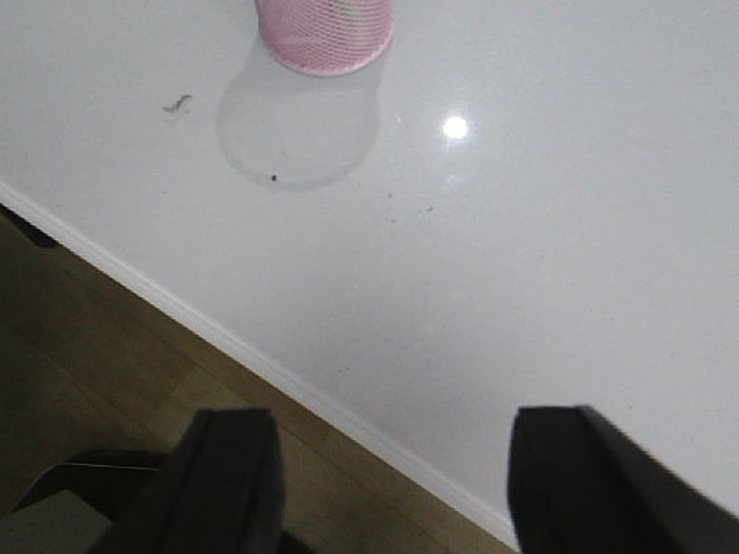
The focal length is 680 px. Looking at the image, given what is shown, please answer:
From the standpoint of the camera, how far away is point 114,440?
44.50 inches

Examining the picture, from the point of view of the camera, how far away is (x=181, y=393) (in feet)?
3.785

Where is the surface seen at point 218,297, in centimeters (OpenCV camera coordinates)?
(-7.8, 1.1, 35.5)

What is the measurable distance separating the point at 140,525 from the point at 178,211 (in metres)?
0.305

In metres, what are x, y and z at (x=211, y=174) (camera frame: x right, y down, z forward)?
(-0.087, -0.057, 0.380)

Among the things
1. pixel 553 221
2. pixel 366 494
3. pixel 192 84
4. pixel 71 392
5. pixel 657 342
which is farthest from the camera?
pixel 71 392

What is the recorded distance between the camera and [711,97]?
0.390 meters

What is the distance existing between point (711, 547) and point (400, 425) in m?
0.261

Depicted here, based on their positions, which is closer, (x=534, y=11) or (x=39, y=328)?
(x=534, y=11)

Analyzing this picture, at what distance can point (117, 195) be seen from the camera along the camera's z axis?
377mm

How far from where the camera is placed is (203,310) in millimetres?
353

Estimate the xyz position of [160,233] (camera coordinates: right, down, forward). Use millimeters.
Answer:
(-112, -23, 368)

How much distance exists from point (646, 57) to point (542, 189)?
0.108m

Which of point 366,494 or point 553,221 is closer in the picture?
point 553,221

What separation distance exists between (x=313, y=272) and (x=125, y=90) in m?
0.159

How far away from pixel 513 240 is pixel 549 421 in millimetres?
264

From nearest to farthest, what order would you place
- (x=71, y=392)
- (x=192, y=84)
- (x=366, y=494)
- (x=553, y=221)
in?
(x=553, y=221)
(x=192, y=84)
(x=366, y=494)
(x=71, y=392)

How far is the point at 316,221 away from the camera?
0.369 meters

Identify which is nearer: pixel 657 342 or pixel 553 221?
pixel 657 342

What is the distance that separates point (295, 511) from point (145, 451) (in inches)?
10.62

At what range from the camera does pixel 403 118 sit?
1.278 feet

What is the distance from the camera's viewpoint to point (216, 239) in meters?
0.366

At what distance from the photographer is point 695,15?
16.11 inches
